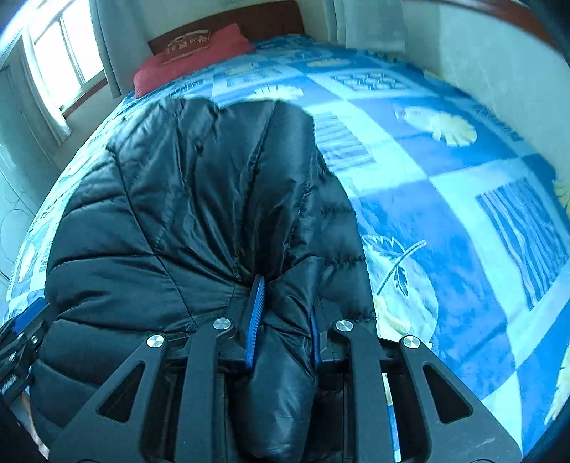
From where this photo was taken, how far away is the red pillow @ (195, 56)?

~88.5 centimetres

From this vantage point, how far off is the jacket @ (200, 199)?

~14.0 centimetres

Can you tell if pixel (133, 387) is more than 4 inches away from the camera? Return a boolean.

False

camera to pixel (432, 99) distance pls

~30.6 centimetres

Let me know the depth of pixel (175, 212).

~13.6 centimetres

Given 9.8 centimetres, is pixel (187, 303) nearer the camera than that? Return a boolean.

False

